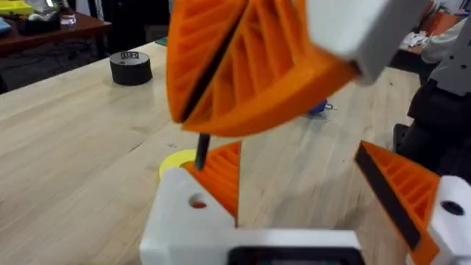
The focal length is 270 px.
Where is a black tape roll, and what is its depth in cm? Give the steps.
Position in the image: (131, 67)
Endpoints: (111, 70), (150, 65)
Span in the image = √((150 - 111)² + (70 - 65)²) = 39 px
Physical span ≈ 8.0 cm
Depth = focal length × physical span / span in the image = 270 × 8.0 / 39 = 55.4 cm
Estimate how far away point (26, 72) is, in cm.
233.5
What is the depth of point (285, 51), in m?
0.098
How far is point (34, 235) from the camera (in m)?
0.290
